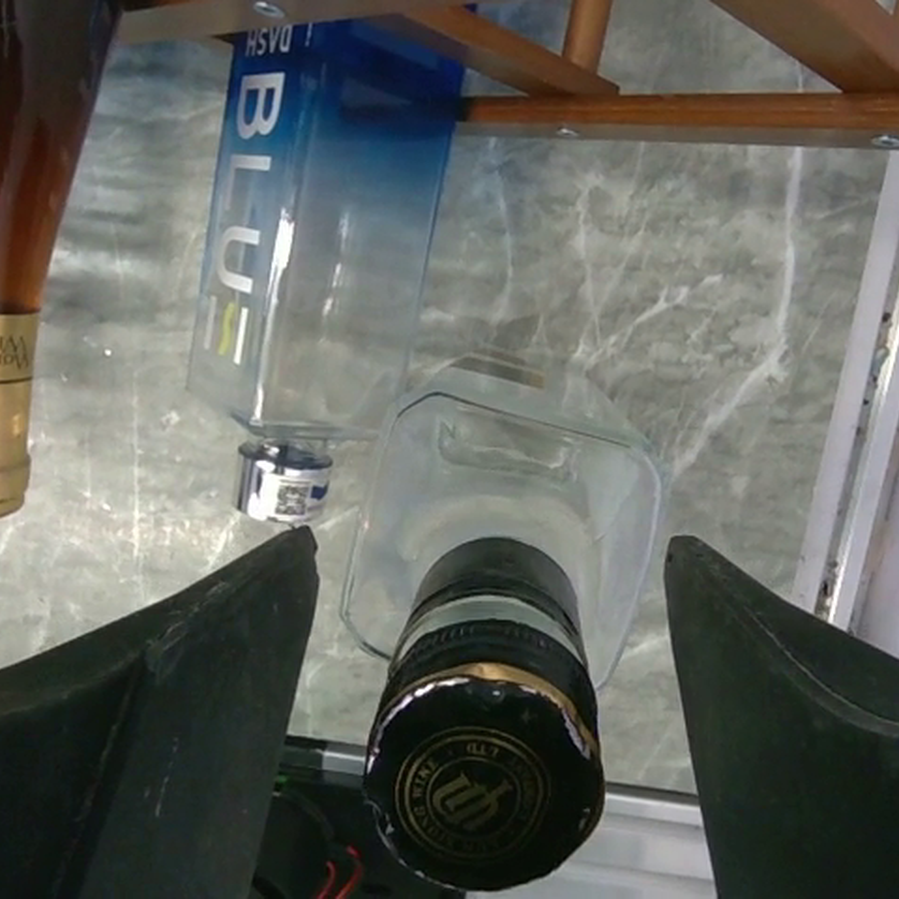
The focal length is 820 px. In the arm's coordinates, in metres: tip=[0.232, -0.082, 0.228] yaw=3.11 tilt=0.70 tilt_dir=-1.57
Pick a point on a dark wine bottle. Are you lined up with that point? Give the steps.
Dark wine bottle: at (484, 757)
Going straight down, the gripper lands at: (487, 547)
Error right in the picture ≈ 0.003 m
Error up in the picture ≈ -0.007 m
Picture right, in the arm's axes = (cos(yaw), sin(yaw)) = (cos(3.11), sin(3.11)) = (-1.000, 0.032)
Picture up, in the arm's axes = (-sin(yaw), cos(yaw)) = (-0.032, -1.000)
Move = error right × picture right + error up × picture up = 0.003 × (-1.000, 0.032) + (-0.007) × (-0.032, -1.000) = (-0.003, 0.007) m
New position = tip + move = (0.232, -0.082) + (-0.003, 0.007) = (0.229, -0.075) m
Distance to move = √((-0.003)² + 0.007²) = 0.008 m
Lined up (within 0.02 m)? 0.008 < 0.02, so yes
